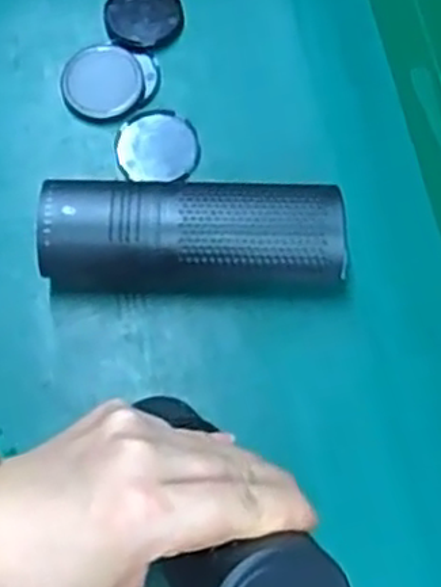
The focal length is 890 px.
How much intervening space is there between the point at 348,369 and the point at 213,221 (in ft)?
0.419

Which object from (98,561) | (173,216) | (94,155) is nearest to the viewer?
(98,561)

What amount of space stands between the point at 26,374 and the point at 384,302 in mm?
217

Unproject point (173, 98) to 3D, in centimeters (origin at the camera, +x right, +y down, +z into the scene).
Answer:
(-3.0, -12.3, 54.9)

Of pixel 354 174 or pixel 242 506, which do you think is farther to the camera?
pixel 354 174

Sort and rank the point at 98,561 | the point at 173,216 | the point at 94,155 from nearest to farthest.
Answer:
the point at 98,561 → the point at 173,216 → the point at 94,155

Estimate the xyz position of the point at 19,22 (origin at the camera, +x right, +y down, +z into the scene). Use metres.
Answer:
(-0.131, -0.177, 0.557)

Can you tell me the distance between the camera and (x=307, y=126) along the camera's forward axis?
1.800 feet

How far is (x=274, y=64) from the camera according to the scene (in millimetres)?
558

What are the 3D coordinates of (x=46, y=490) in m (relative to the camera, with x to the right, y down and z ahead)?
(-0.062, 0.068, 0.324)

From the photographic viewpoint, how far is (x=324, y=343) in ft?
1.772

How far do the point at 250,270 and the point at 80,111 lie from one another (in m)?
0.156

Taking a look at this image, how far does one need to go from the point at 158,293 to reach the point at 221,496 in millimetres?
204

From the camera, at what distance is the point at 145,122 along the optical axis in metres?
0.543

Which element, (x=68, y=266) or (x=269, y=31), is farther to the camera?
(x=269, y=31)

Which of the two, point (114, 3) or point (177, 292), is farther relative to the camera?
point (114, 3)

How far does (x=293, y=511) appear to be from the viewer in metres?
0.338

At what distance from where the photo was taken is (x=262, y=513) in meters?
0.327

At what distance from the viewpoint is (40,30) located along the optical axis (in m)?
0.553

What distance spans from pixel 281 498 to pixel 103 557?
0.221ft

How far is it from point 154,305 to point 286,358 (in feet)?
0.271

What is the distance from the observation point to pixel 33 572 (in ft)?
1.043

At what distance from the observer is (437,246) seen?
0.555 m
